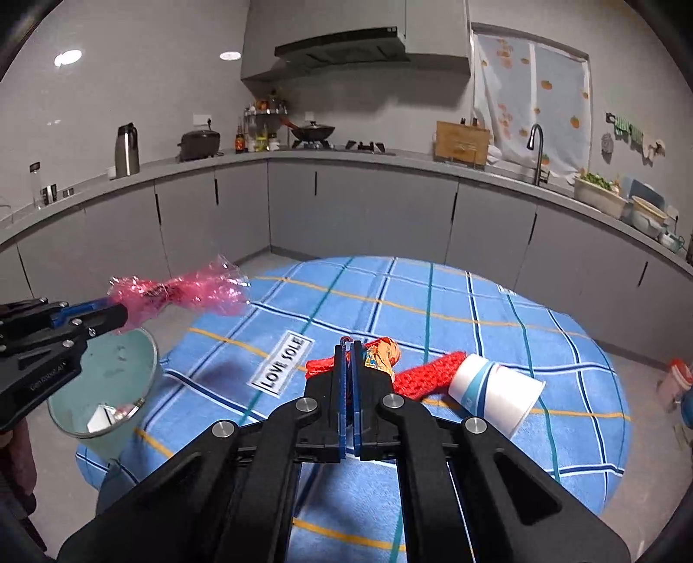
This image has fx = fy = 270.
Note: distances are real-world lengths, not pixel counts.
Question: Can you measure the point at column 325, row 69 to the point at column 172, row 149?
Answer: 1.37 meters

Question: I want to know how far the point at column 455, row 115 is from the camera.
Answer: 1.45 meters

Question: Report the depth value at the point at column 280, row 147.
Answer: 1.92 meters

